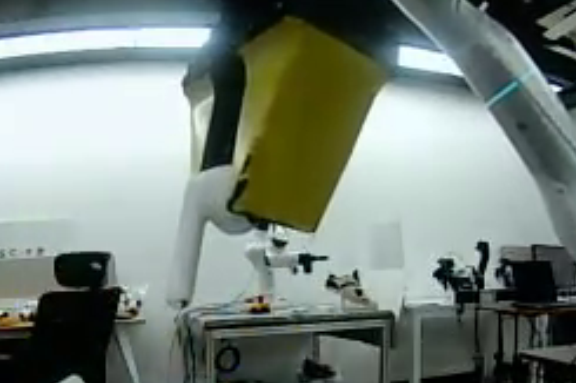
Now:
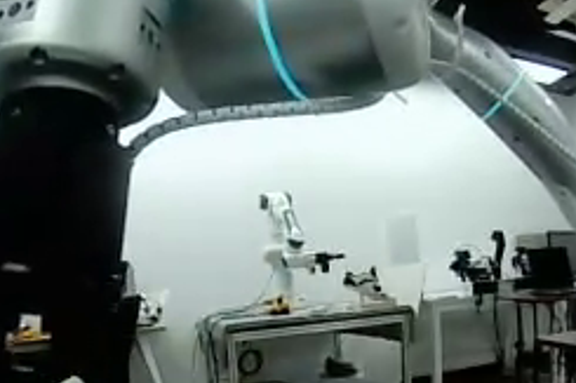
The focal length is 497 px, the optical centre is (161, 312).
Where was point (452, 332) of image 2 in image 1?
[431, 339]
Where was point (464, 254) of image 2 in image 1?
[447, 263]
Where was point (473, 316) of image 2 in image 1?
[454, 324]
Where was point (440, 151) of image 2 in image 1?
[431, 160]
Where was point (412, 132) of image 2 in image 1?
[404, 139]
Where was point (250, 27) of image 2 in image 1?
moved
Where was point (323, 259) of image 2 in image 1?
[306, 260]
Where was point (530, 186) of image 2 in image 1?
[522, 197]
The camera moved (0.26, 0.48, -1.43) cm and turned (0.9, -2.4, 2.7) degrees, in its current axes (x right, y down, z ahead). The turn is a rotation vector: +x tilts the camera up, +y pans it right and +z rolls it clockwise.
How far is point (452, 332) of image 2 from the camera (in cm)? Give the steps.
Same point in image 1: (431, 339)
Lens distortion: too large to triangulate
Estimated depth ≈ 320.3 cm
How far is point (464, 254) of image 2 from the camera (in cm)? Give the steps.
Same point in image 1: (447, 263)
Lens distortion: too large to triangulate
Estimated depth ≈ 262.7 cm
